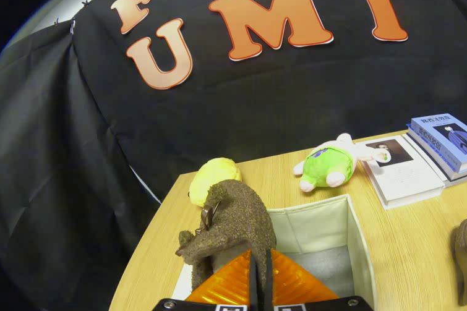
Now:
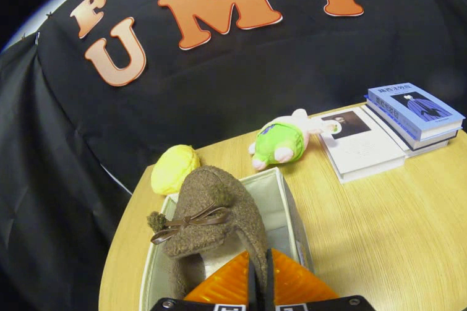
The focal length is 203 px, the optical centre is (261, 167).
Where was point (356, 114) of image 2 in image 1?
[398, 143]
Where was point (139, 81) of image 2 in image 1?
[182, 87]
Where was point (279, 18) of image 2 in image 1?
[331, 38]
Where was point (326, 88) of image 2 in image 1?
[365, 113]
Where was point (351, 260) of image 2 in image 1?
[391, 279]
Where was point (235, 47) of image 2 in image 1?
[286, 64]
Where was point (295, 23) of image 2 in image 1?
[345, 44]
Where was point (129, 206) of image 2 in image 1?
[159, 213]
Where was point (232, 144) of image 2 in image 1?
[273, 162]
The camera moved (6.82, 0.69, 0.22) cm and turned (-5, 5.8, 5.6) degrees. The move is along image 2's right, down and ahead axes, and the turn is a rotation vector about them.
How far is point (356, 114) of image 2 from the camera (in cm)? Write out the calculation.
In image 1: (398, 143)
Lens distortion: too large to triangulate
Depth ≈ 52.9 cm
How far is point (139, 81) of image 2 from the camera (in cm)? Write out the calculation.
In image 1: (182, 87)
Lens distortion: too large to triangulate
Depth ≈ 61.3 cm
